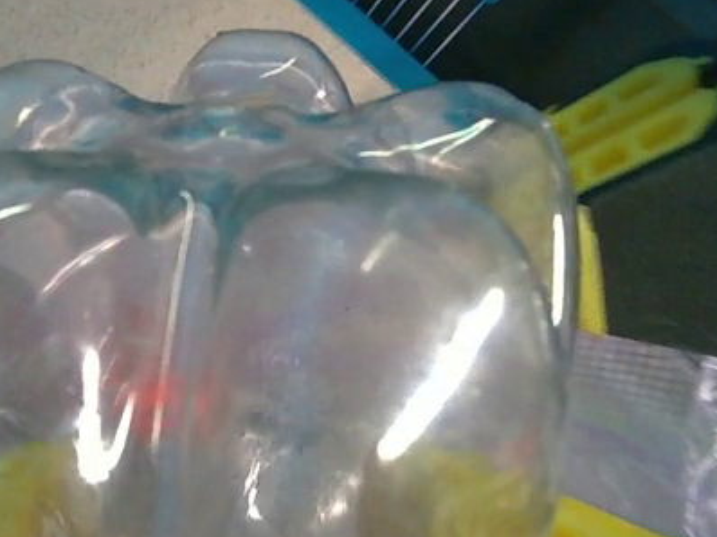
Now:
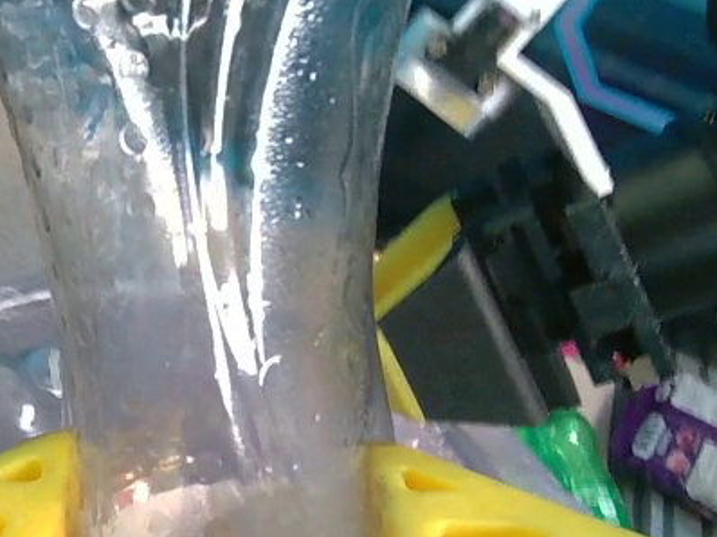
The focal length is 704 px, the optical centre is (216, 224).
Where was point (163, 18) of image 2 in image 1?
out of view
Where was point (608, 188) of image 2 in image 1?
out of view
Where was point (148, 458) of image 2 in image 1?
moved
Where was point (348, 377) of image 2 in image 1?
moved
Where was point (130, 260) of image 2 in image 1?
moved
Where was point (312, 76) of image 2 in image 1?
moved
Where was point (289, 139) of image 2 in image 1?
moved
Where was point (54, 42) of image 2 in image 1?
moved
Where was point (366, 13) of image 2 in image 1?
moved
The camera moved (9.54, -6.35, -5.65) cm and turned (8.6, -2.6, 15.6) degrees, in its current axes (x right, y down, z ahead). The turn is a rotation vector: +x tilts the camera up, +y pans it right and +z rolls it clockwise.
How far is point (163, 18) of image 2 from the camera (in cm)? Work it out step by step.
Match in image 1: out of view, so can't triangulate
Depth ≈ 7.6 cm
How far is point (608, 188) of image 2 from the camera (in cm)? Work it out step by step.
Match in image 1: out of view, so can't triangulate
Depth ≈ 20.9 cm
